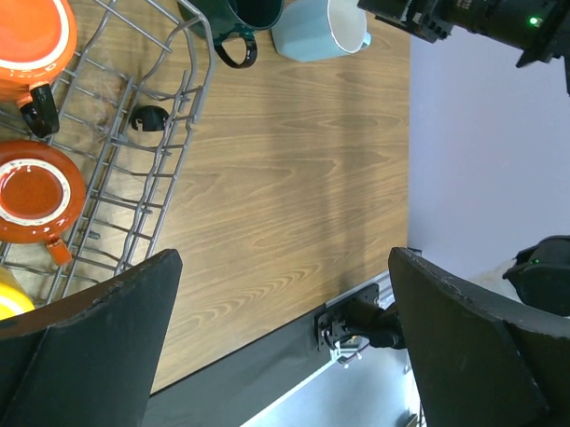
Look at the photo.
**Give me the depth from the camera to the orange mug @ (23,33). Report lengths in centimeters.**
23.8 cm

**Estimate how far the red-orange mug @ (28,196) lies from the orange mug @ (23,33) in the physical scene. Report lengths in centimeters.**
11.1 cm

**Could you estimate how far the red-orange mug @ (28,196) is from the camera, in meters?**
0.268 m

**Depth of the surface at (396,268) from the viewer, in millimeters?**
141 mm

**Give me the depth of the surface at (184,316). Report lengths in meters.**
0.457 m

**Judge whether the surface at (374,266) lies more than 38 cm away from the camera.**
yes

